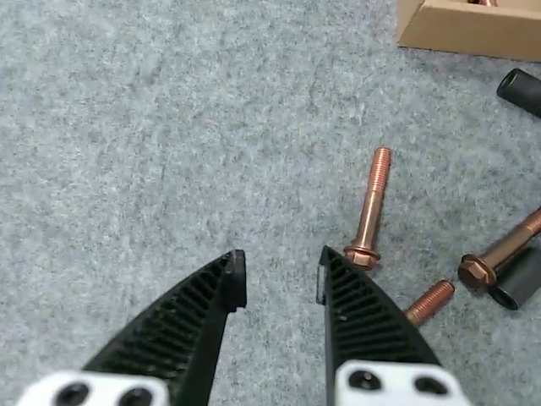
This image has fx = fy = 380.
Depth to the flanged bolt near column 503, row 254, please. The camera is 20.4 cm from the flanged bolt near column 503, row 254.
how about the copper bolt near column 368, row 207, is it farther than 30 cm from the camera nope
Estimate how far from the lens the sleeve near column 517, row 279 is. 19.9 cm.
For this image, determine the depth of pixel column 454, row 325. Maybe 21.0 cm.
